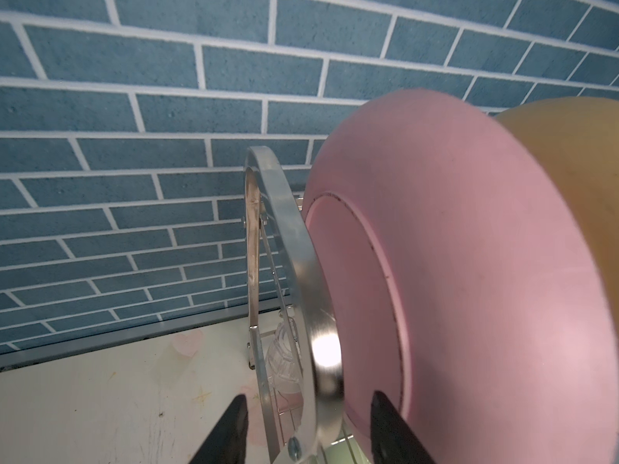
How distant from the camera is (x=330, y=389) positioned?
90 millimetres

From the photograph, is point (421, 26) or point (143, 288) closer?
point (421, 26)

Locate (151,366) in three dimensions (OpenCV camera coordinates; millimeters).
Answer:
(-270, 215, 427)

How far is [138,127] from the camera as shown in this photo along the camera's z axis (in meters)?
0.268

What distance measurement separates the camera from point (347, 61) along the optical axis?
0.960 feet

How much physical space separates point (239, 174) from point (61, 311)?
1.157 feet

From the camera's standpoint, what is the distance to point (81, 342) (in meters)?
0.442

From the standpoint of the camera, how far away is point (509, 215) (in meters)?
0.069

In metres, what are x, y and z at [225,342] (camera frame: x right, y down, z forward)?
(-0.157, 0.196, 0.474)

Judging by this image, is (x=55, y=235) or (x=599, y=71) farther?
(x=599, y=71)

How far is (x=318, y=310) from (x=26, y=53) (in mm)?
293

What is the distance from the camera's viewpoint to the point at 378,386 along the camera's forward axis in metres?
0.098

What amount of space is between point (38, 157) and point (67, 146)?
3.0 cm

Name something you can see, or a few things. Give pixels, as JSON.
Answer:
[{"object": "pink plate", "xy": [469, 261]}, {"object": "clear glass", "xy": [284, 362]}]

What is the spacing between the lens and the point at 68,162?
0.878 feet

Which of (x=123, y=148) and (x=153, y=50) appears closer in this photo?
(x=153, y=50)

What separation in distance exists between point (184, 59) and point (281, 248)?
221 millimetres

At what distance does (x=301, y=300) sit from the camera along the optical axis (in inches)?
3.77
